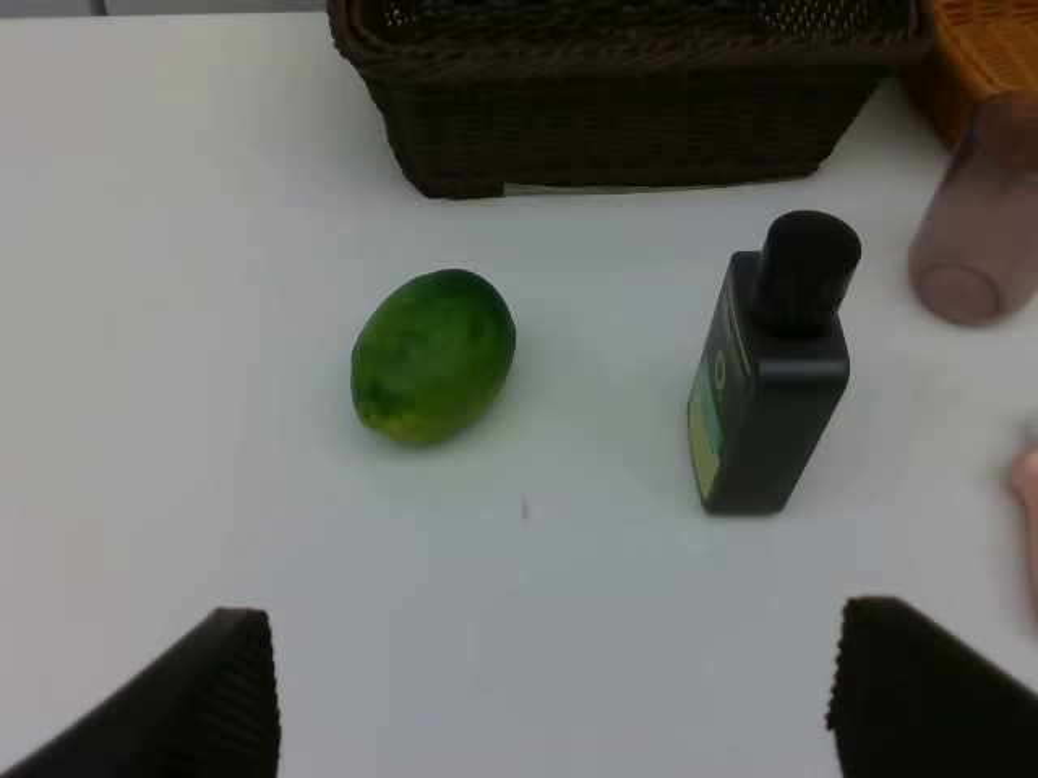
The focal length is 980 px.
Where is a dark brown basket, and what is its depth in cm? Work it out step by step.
Location: (617, 98)
Endpoints: (372, 99), (868, 99)
Size in pixels = 868 - 372 = 496 px
Physical size ~ 24.7 cm
Distance from the camera = focal length * physical size / size in pixels = 980 * 24.7 / 496 = 48.8 cm
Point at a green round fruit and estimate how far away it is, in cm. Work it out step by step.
Location: (433, 355)
Endpoints: (381, 434), (484, 280)
Size in pixels = sqrt((484 - 381)**2 + (434 - 280)**2) = 185 px
Physical size ~ 8.1 cm
Distance from the camera = focal length * physical size / size in pixels = 980 * 8.1 / 185 = 42.9 cm
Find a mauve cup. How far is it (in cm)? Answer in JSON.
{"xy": [977, 216], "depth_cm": 45.4}
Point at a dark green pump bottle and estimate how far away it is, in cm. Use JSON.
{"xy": [777, 370], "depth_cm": 34.4}
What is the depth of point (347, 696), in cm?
37.5
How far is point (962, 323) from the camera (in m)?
0.502
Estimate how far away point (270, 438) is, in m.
0.440
